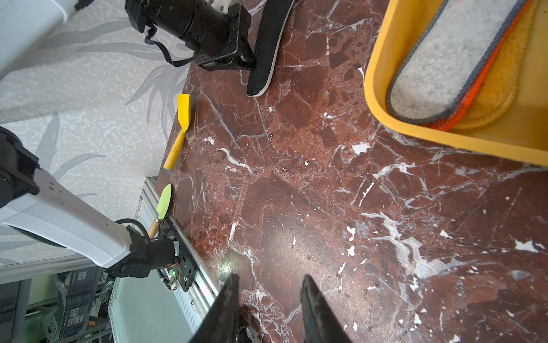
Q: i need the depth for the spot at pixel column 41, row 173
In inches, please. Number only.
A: 10.6
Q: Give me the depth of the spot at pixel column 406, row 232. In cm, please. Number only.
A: 21.2
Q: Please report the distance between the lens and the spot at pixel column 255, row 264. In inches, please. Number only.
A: 13.5
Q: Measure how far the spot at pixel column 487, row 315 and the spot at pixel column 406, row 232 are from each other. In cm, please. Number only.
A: 8.2
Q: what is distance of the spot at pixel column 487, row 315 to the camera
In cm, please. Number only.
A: 17.0
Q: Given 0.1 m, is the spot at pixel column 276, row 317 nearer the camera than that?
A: no
